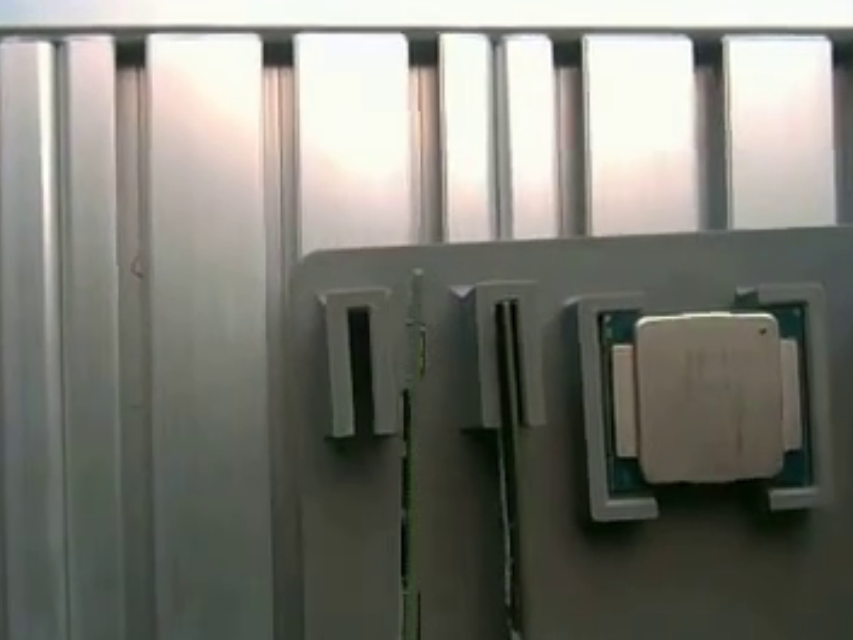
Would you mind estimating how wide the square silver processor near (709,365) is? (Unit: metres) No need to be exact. roughly 0.04 m
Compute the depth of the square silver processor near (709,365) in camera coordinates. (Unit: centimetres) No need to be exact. That's 24 cm.
